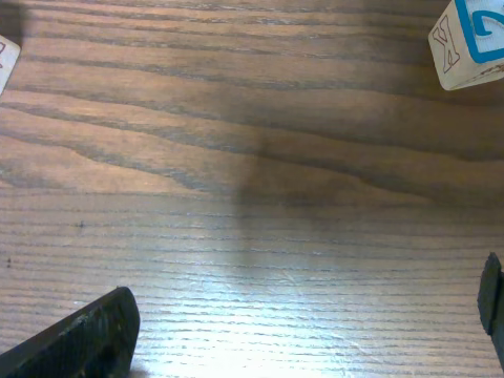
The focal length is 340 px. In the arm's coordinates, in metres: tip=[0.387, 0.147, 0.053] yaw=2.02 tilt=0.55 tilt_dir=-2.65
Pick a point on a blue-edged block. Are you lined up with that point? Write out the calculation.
Blue-edged block: pixel (489, 38)
Where the gripper would land: (304, 280)
Offset right in the picture ≈ 0.071 m
Offset up in the picture ≈ 0.096 m
Picture right, in the arm's axes = (cos(yaw), sin(yaw)) = (cos(2.02), sin(2.02)) = (-0.434, 0.901)
Picture up, in the arm's axes = (-sin(yaw), cos(yaw)) = (-0.901, -0.434)
Move = offset right × picture right + offset up × picture up = 0.071 × (-0.434, 0.901) + 0.096 × (-0.901, -0.434) = (-0.117, 0.022) m
Goal = tip + move = (0.387, 0.147) + (-0.117, 0.022) = (0.270, 0.169) m
Distance to move = √((-0.117)² + 0.022²) = 0.119 m
Lined up (within 0.02 m)? 0.119 ≥ 0.02, so no
